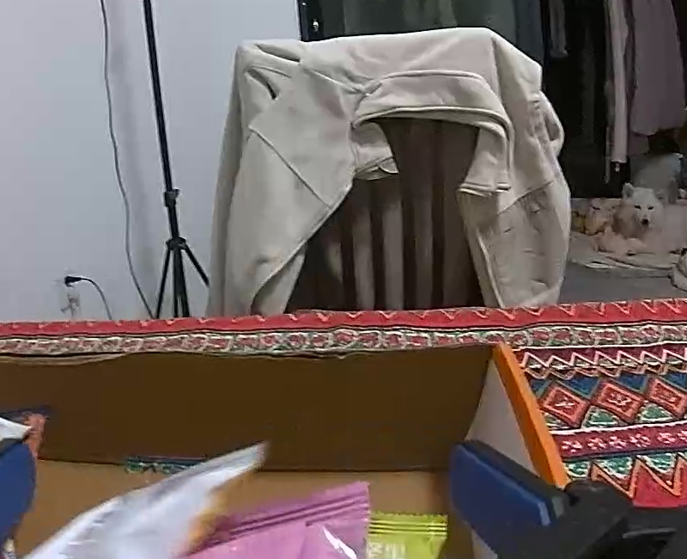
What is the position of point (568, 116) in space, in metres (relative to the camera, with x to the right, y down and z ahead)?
(1.130, -0.793, 2.952)

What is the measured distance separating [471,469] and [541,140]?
91.6 centimetres

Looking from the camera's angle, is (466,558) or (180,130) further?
(180,130)

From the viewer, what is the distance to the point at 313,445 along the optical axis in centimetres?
30.5

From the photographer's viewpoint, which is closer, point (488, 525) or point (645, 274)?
point (488, 525)

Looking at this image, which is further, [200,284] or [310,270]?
[200,284]

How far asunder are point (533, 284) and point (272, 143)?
47.6 cm

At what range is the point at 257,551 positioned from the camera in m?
0.154

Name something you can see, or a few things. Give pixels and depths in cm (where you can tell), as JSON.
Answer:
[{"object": "yellow-green sachet", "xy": [407, 538], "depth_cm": 23.5}, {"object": "white snack packet", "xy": [141, 525]}]

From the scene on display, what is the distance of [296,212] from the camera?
3.203ft

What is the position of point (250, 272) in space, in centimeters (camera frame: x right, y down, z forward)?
(-14.4, -1.1, 98.2)

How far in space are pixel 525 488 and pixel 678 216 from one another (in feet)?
10.708

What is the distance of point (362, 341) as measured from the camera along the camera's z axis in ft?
1.475

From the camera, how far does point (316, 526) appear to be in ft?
0.513

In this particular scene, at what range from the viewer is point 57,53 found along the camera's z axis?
4.312ft

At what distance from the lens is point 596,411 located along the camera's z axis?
351 mm

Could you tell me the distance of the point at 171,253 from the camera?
5.565ft

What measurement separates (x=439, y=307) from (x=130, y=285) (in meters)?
0.968
